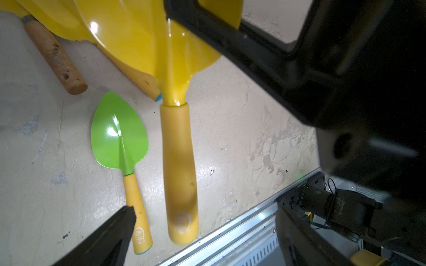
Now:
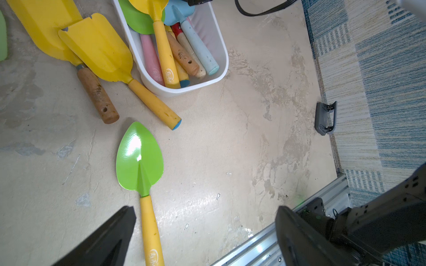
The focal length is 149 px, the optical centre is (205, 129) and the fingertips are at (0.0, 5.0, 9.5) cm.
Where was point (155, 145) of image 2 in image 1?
[137, 120]
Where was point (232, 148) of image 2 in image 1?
[229, 121]
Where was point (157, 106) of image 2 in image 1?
[135, 72]
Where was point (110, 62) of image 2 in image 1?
[70, 14]
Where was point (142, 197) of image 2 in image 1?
[125, 176]
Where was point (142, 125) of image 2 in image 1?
[118, 95]
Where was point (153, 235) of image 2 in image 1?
[138, 214]
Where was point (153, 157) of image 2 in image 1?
[135, 133]
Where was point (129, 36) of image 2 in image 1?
out of view
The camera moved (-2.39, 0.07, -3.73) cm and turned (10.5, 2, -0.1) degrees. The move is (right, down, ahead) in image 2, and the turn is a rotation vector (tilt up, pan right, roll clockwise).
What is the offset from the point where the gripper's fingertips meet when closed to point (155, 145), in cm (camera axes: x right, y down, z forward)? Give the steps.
Same point in image 1: (137, 120)
Lens distortion: small
With the camera's turn undone = (137, 120) rotated by (-10.5, -2, 0.1) degrees = (130, 147)
Shift in x = 130 - 155 = -25 px
Pixels from centre = 130 - 205 = -75 px
Depth = (focal length * move right - pixels from centre * move ahead) / shift = (149 * (-2.39) - (-75) * (-3.73)) / (-25) = (-356.11 - 279.75) / (-25) = -635.86 / (-25) = 25.4 cm
Right of the camera = (x - centre x) * depth / focal length = (155 - 205) * 25.4 / 149 = -8.5 cm
Down from the camera = (y - centre y) * depth / focal length = (145 - 129) * 25.4 / 149 = 2.7 cm
Offset = (right, down, depth) - fingertips = (-8.5, 2.7, 25.4) - (0.0, 5.0, 9.5) = (-8.5, -2.3, 15.9) cm
Would closing now pinch that exact spot? no
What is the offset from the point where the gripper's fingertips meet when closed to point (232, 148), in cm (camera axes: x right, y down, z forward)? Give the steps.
Same point in image 1: (229, 121)
Lens distortion: small
With the camera's turn undone = (229, 121) rotated by (-10.5, -2, 0.1) degrees = (224, 148)
Shift in x = 224 - 232 = -8 px, too small to triangulate
Depth ≈ 34.1 cm
Right of the camera ≈ 6.1 cm
Down from the camera ≈ 4.1 cm
Offset = (right, down, depth) - fingertips = (6.1, 4.1, 34.1) - (0.0, 5.0, 9.5) = (6.1, -0.9, 24.6) cm
Would closing now pinch that exact spot? no
